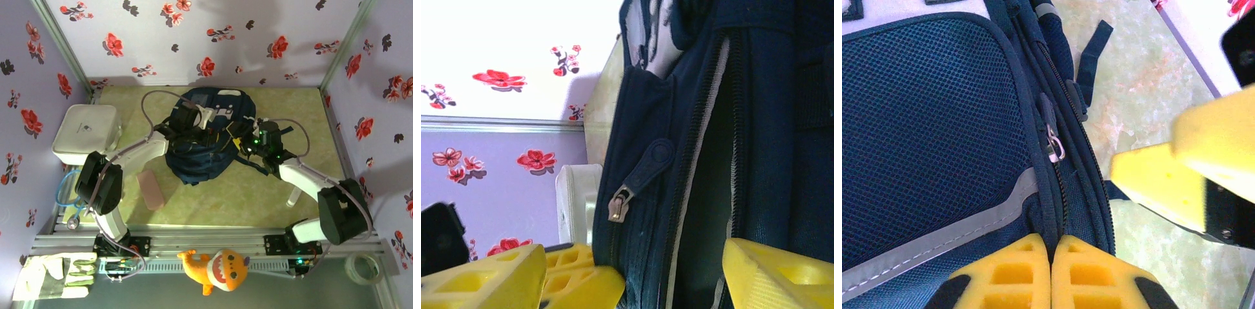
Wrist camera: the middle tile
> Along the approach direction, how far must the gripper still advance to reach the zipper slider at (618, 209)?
About 1.3 in.
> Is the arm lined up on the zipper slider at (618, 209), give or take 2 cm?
Yes.
